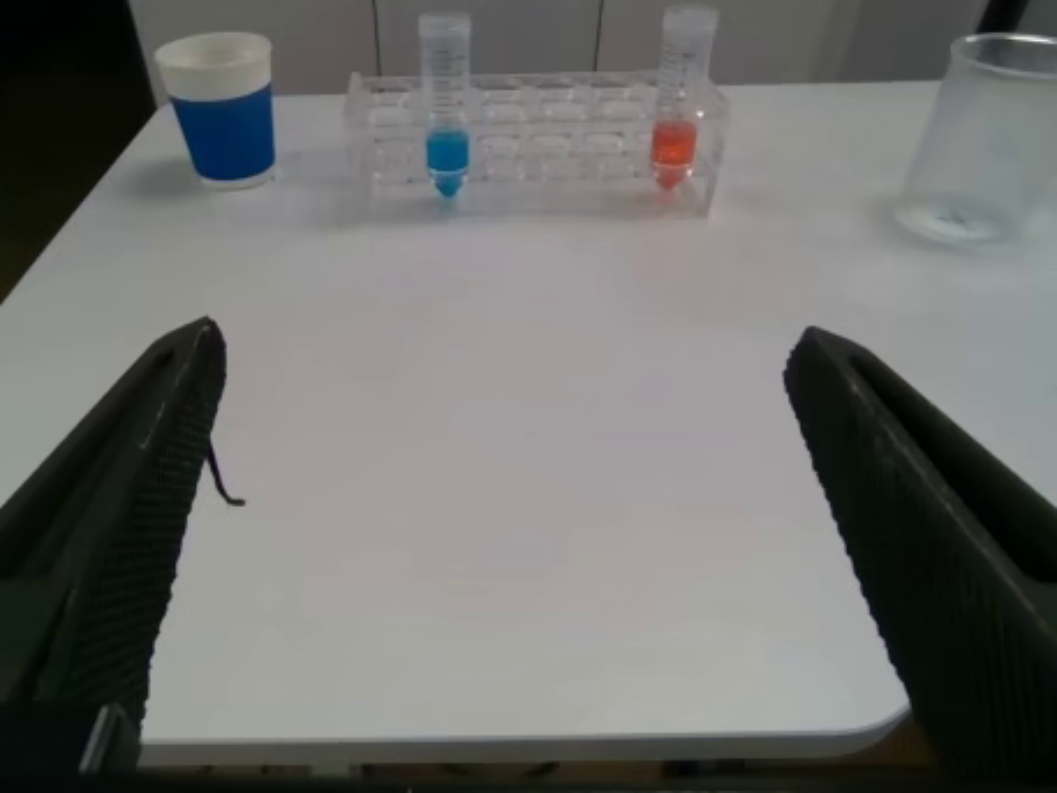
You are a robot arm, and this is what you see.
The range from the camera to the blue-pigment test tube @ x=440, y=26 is 44.5 centimeters.
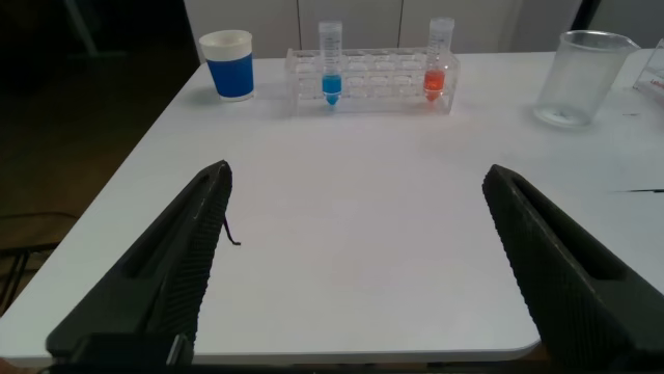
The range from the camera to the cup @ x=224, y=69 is 49.9 centimeters.
